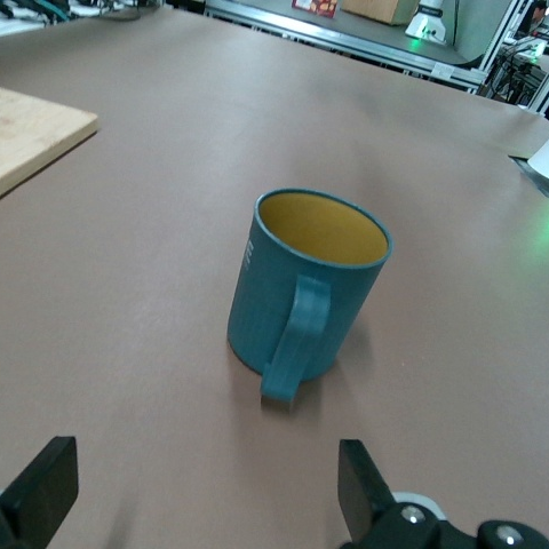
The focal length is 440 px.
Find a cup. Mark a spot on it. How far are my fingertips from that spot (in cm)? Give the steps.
Where the fingertips would meet: pixel (210, 446), depth: about 16.4 cm
Cup: pixel (309, 297), depth: about 21.2 cm
Ahead = object depth - fingertip depth = 21.2 - 16.4 = 4.8 cm
Right of the fingertips: about 4.4 cm
Down from the fingertips: about -5.3 cm
Distance = sqrt(ahead^2 + right^2 + down^2) = sqrt(4.8^2 + 4.4^2 + (-5.3)^2) = 8.4 cm
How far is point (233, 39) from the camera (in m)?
1.133
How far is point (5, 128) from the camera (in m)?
0.429
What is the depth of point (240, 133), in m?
0.608
